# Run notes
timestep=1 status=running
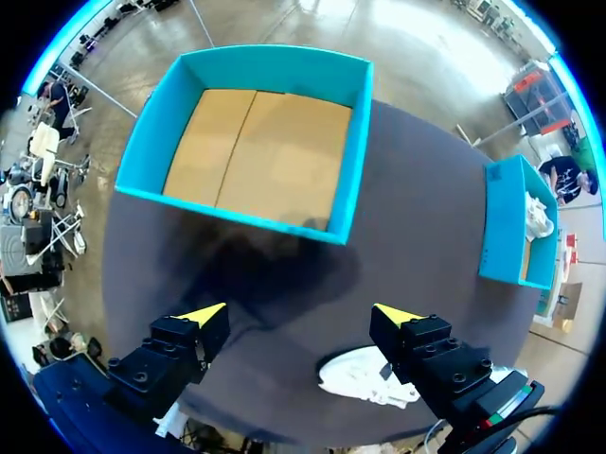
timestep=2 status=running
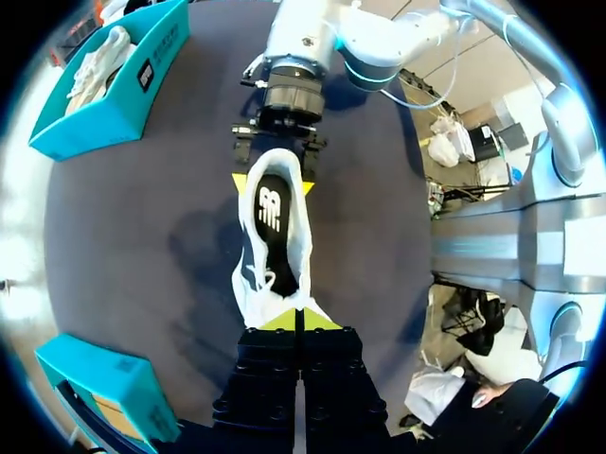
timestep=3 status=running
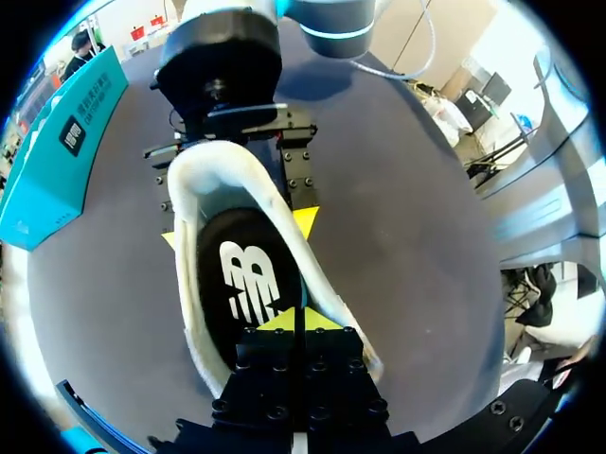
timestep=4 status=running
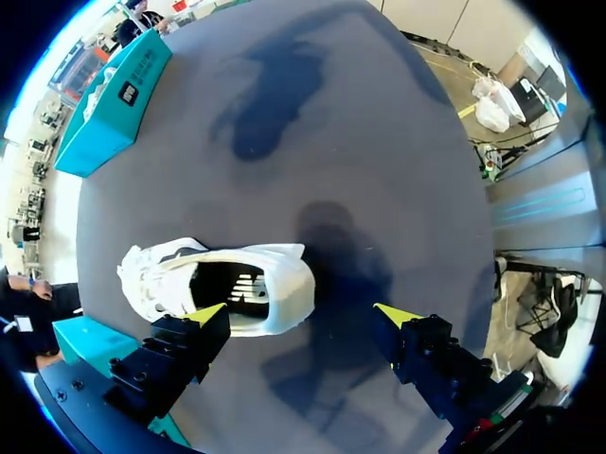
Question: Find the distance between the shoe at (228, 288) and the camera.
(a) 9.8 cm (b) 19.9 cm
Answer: b

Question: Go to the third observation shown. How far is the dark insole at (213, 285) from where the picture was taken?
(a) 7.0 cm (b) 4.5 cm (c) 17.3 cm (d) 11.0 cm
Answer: d

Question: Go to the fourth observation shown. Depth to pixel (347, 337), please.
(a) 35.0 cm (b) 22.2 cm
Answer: b

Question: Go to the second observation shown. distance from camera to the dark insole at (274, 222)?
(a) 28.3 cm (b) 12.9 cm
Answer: a

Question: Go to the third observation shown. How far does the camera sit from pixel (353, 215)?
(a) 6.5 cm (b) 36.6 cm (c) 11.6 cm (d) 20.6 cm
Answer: d

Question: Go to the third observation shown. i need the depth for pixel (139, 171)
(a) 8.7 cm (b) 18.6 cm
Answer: b

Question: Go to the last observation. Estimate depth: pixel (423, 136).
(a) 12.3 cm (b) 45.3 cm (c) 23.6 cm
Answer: c

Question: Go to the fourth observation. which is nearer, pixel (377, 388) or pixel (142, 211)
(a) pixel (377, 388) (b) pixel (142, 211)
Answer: a

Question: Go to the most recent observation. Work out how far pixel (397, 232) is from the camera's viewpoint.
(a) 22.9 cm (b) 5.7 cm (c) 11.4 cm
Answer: a

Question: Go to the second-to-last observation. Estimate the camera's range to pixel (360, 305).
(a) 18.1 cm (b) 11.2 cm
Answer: a

